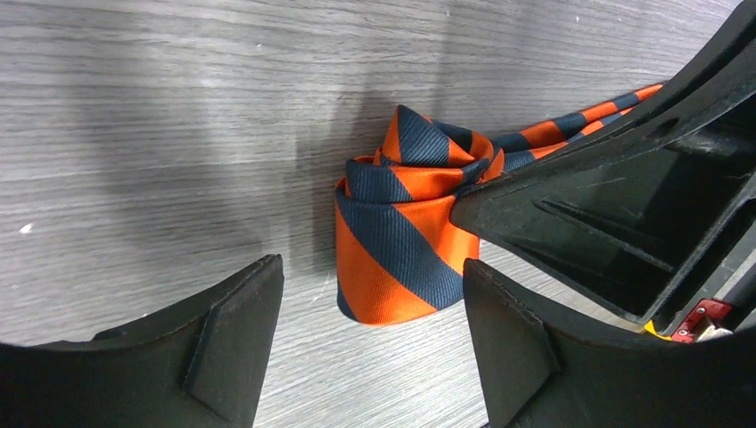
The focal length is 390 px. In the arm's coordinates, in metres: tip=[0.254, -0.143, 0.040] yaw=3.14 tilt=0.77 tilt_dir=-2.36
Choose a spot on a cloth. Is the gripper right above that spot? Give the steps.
Cloth: at (402, 250)
Spot straight below the gripper: (371, 262)
Gap right in the image ≈ 0.009 m
Gap up in the image ≈ 0.006 m
Image right, in the arm's axes = (cos(yaw), sin(yaw)) = (cos(3.14), sin(3.14)) = (-1.000, 0.002)
Image up, in the arm's axes = (-sin(yaw), cos(yaw)) = (-0.002, -1.000)
Move = gap right * image right + gap up * image up = 0.009 * (-1.000, 0.002) + 0.006 * (-0.002, -1.000) = (-0.009, -0.006) m
Target = tip + move = (0.254, -0.143) + (-0.009, -0.006) = (0.245, -0.149) m
Distance to move = sqrt((-0.009)^2 + (-0.006)^2) = 0.011 m
Lined up (within 0.02 m)? 0.011 < 0.02, so yes
